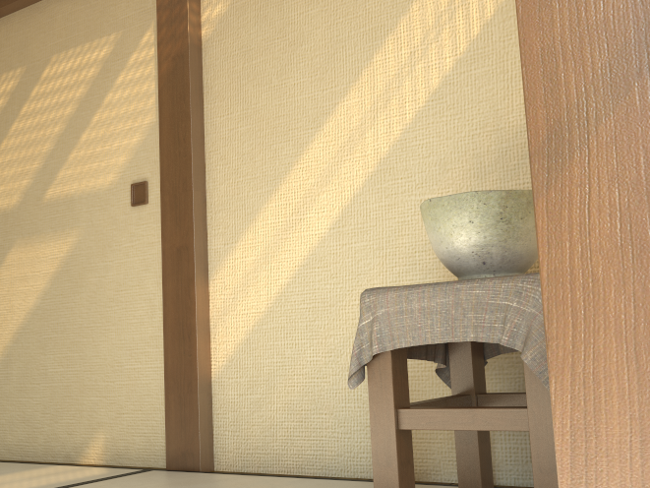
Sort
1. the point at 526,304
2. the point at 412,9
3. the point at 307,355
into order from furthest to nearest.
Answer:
the point at 307,355 → the point at 412,9 → the point at 526,304

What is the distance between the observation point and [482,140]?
2833mm

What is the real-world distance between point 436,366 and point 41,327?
7.00 feet

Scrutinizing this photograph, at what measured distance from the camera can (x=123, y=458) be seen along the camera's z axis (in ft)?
12.4

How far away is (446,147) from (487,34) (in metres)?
0.39

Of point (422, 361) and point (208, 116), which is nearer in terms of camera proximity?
point (422, 361)

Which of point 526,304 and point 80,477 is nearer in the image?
point 526,304

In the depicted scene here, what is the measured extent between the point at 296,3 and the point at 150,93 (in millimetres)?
854

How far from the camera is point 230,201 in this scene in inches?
138

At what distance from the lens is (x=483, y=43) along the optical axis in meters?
2.85

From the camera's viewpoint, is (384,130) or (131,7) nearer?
(384,130)

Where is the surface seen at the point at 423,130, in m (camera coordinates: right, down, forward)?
(0.34, -0.39, 2.97)

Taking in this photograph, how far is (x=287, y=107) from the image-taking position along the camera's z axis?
3.35 meters

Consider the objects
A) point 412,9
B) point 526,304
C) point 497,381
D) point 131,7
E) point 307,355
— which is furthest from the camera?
point 131,7

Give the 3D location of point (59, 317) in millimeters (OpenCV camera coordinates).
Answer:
(-1226, 336, 4109)

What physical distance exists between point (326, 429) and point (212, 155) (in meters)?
1.20

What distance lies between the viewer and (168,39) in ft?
12.0

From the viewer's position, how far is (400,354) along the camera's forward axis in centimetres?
227

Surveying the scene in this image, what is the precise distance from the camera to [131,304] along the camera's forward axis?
3.82 meters

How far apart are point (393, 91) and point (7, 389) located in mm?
2502

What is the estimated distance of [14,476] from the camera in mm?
3581

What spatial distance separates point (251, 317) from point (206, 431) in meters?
0.48

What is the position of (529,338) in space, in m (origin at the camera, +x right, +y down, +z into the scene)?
(0.46, 0.21, 1.97)
